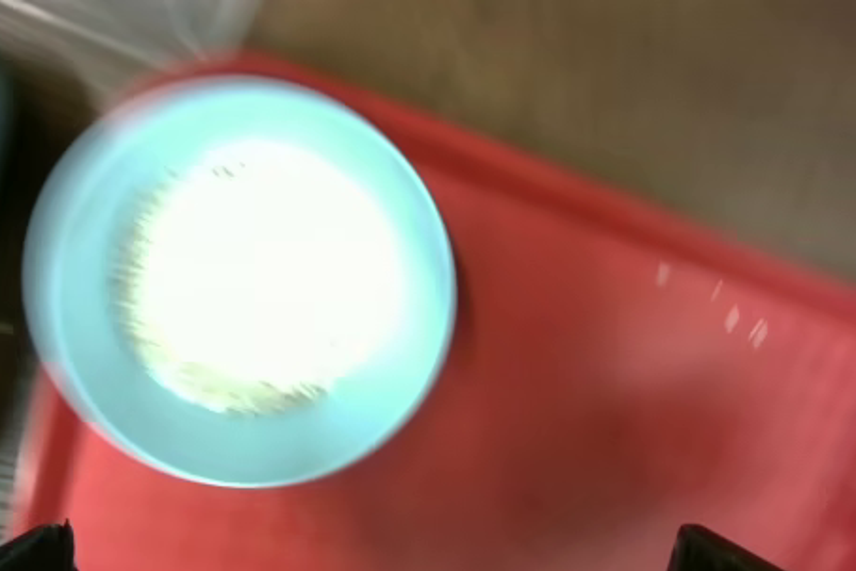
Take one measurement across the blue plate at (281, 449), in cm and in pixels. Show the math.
Real size ≈ 12.1 cm
Edges: (63, 388), (418, 178)
Size in pixels = √((418 − 63)² + (388 − 178)²) = 412 px
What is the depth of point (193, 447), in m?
0.205
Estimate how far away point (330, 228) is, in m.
0.216
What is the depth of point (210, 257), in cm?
21.1
